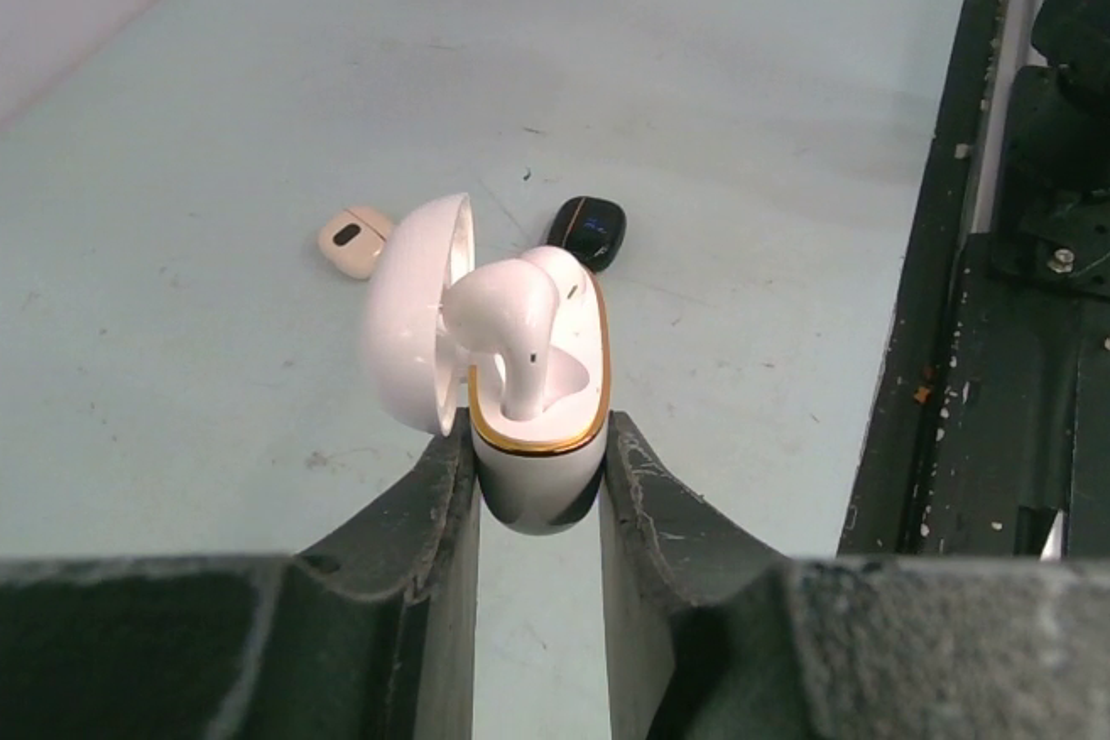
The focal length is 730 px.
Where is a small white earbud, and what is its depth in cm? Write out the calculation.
Pixel: (504, 299)
Endpoints: (475, 270), (546, 373)
Size in the image = √((546 − 475)² + (373 − 270)²) = 125 px
Real size ≈ 1.9 cm
Distance from the camera = focal length × real size / size in the image = 730 × 1.9 / 125 = 11.1 cm
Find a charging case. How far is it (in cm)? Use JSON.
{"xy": [538, 457], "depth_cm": 10.8}
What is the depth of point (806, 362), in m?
0.401
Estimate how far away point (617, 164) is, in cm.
50.5
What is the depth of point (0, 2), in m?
0.582
